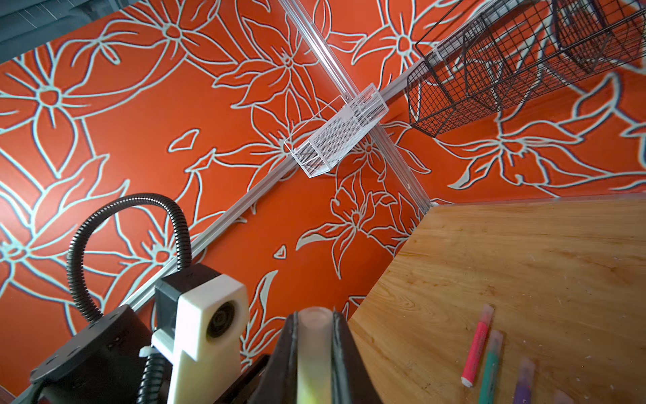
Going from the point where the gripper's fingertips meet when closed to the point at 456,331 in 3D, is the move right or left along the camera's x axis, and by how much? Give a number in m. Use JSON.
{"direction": "right", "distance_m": 0.265}

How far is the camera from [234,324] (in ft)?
0.44

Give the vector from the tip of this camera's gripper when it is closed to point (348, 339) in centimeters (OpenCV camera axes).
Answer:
(1.2, -0.6, -1.9)

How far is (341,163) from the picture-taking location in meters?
0.73

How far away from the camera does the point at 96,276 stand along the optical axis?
0.48 meters

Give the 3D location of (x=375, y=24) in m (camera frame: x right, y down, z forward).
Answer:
(0.150, -0.397, 0.561)

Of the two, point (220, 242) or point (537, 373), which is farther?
point (220, 242)

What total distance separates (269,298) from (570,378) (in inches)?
21.89

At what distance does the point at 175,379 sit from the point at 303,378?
10.0cm

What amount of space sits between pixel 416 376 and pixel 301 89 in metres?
0.72

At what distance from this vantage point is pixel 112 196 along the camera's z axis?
504mm

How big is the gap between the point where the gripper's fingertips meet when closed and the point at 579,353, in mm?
433

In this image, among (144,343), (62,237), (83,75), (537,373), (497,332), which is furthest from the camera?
(83,75)

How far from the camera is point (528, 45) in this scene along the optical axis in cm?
39.0

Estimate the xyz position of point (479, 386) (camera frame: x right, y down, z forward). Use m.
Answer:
(0.248, 0.271, 0.341)

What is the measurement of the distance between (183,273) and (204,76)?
0.61 meters

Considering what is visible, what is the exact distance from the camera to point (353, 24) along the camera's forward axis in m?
0.60

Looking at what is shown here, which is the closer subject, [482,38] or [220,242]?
[482,38]

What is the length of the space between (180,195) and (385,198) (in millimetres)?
622

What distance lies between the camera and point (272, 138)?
651mm

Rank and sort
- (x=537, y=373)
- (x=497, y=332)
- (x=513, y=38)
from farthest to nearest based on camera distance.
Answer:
(x=513, y=38)
(x=497, y=332)
(x=537, y=373)

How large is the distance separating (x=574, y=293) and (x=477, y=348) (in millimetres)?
166

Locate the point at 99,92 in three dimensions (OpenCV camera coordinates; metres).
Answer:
(-0.489, -0.219, 0.511)

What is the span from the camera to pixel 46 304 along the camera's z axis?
45.3 centimetres

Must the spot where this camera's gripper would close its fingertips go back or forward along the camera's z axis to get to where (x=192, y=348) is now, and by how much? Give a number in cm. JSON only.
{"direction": "forward", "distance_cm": 1.8}

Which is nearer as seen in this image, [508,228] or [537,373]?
[537,373]

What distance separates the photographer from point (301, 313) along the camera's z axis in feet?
0.30
